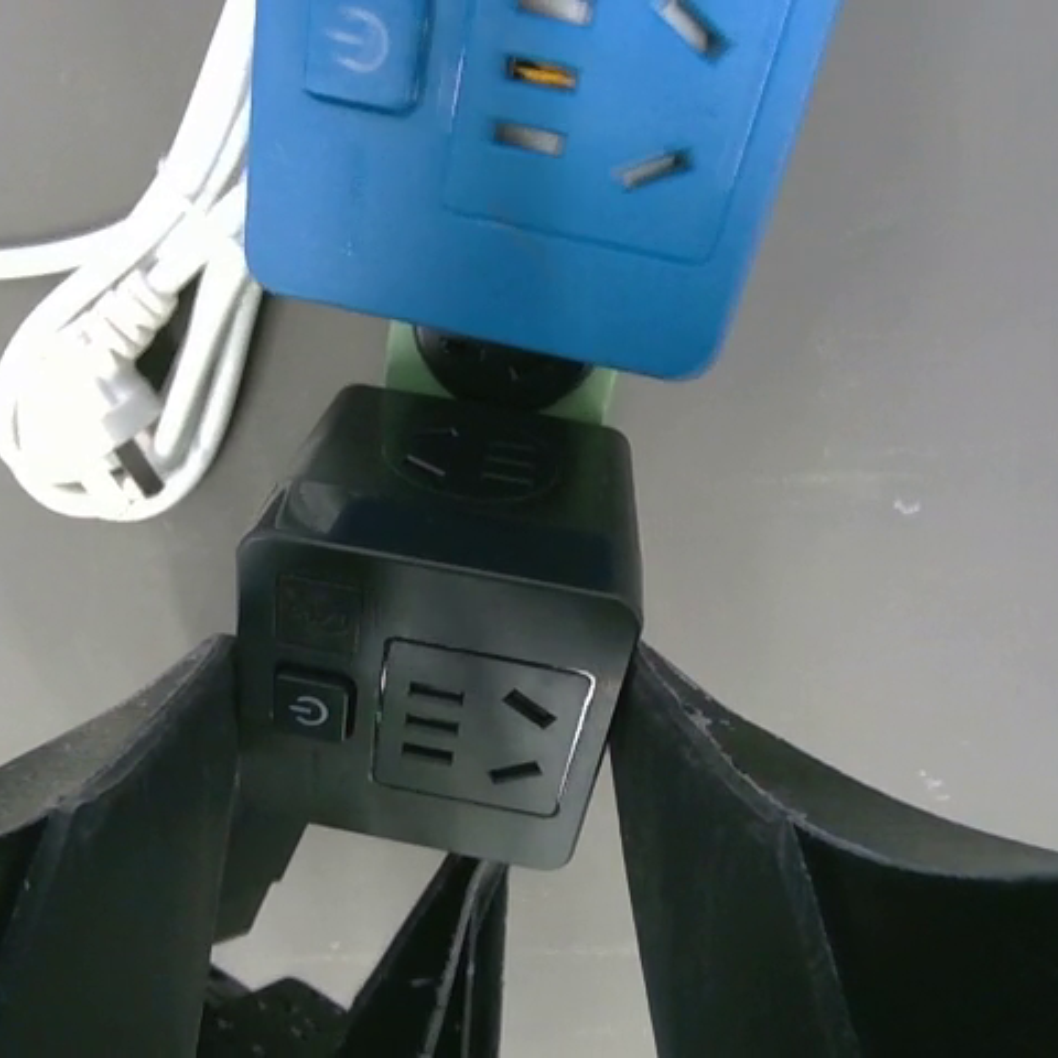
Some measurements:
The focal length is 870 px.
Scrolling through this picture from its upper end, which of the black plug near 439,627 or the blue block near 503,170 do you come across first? The blue block
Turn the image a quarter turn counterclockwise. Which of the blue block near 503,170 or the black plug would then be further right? The black plug
